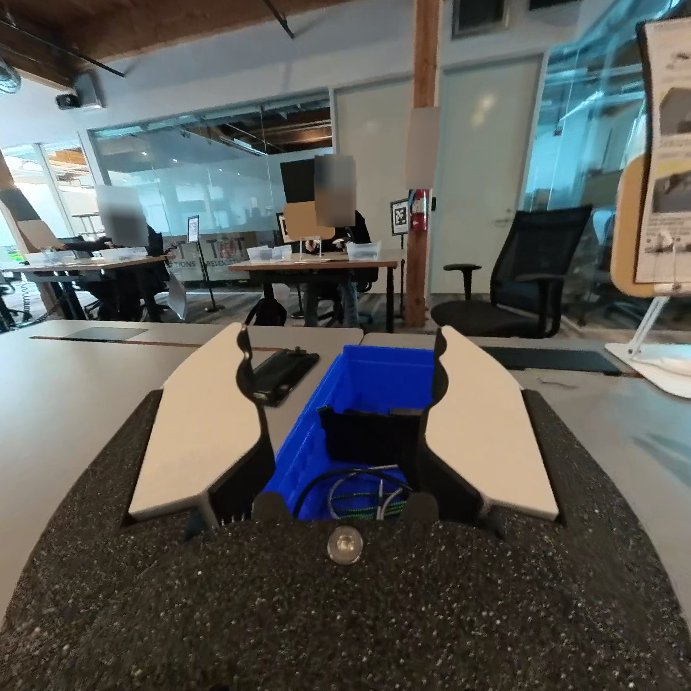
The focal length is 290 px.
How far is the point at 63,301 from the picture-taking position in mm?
3062

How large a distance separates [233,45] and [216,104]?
0.633 meters

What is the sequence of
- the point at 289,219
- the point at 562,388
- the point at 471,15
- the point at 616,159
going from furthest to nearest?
the point at 616,159 > the point at 471,15 > the point at 289,219 > the point at 562,388

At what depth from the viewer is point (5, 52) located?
3354 mm

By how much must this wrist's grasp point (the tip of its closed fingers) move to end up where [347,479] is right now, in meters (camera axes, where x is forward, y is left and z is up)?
(0.207, -0.003, -0.172)

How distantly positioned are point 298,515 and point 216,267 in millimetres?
5273

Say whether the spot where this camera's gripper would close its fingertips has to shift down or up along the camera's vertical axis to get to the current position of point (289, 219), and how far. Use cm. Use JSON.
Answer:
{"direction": "up", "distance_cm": 83.5}

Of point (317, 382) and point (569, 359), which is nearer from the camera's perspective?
point (317, 382)

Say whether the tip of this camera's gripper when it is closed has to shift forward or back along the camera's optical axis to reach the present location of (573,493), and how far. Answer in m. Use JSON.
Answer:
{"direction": "back", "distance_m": 0.083}

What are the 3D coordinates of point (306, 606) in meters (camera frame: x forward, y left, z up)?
(0.042, 0.006, -0.038)

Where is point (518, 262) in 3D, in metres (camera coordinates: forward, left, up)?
(1.702, -1.017, 0.485)

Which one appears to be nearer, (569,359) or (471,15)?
(569,359)

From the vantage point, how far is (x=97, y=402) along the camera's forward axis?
0.545 meters

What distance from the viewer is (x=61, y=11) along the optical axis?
3.401 metres

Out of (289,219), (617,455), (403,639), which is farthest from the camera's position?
(289,219)

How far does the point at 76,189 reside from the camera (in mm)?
4823

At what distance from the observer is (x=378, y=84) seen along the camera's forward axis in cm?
325.2

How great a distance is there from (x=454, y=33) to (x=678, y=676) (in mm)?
4360

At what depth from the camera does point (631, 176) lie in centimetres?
47.7

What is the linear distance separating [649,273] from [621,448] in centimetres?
31.4

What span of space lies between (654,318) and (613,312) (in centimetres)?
300.1

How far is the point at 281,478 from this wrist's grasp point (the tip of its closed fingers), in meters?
0.185

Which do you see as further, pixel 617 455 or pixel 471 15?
pixel 471 15

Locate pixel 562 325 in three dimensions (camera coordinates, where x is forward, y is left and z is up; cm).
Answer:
(266.0, -199.3, 18.3)

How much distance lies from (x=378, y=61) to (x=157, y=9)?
267.1 cm

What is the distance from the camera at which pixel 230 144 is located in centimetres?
400.1

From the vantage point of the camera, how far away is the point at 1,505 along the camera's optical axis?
1.124ft
